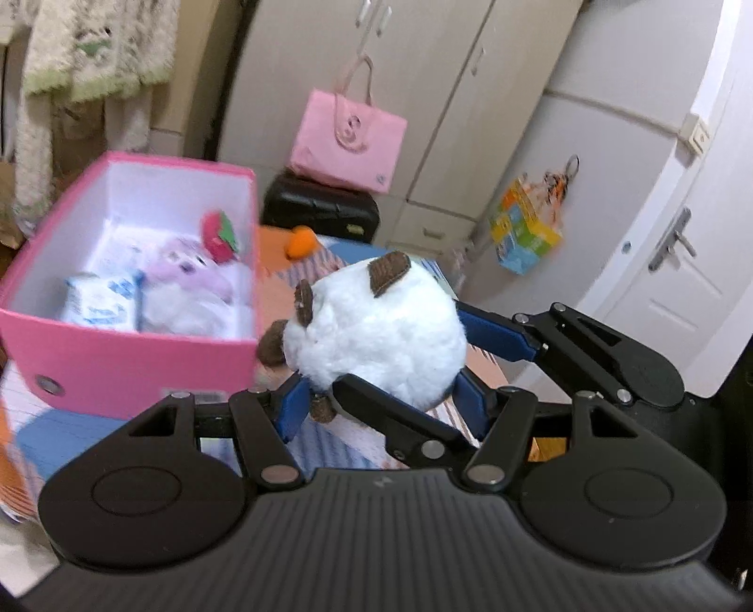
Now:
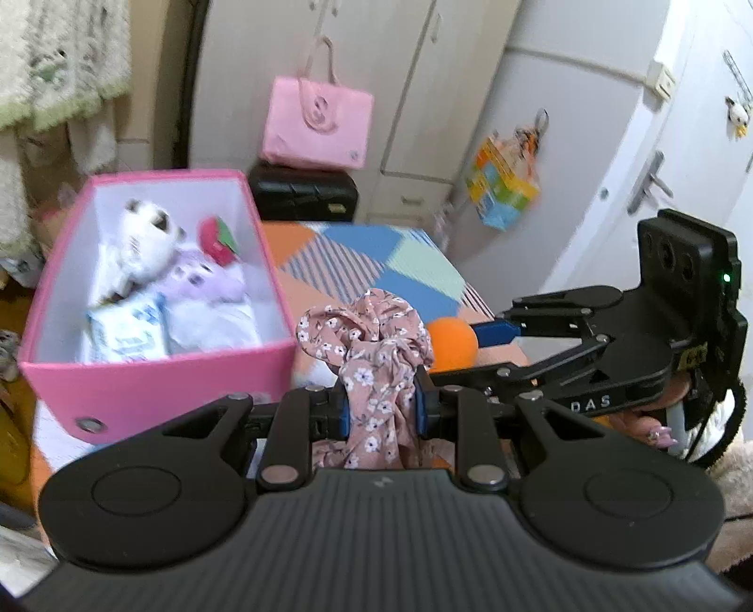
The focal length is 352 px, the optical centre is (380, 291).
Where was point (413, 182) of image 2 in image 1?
[437, 215]
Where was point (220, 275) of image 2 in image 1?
[212, 270]
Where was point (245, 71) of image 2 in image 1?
[284, 79]
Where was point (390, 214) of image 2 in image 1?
[409, 244]
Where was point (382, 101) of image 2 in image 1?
[415, 128]
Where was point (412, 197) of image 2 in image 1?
[434, 230]
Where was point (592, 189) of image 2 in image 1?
[615, 241]
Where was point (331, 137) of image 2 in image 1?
[359, 157]
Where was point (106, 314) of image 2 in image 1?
[85, 282]
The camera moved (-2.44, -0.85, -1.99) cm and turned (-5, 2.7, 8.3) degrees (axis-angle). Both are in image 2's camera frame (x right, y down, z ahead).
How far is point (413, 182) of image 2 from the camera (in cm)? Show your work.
In image 1: (437, 215)
Lens distortion: small
Corrected for the turn = (437, 215) rotated by (5, -2.7, -8.3) degrees = (407, 176)
Shift in x = 407 - 413 = -6 px, too small to triangulate
Depth by eye ≈ 133.8 cm
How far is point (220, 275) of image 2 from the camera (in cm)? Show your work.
In image 1: (212, 270)
Lens distortion: too large to triangulate
Depth by eye ≈ 35.4 cm
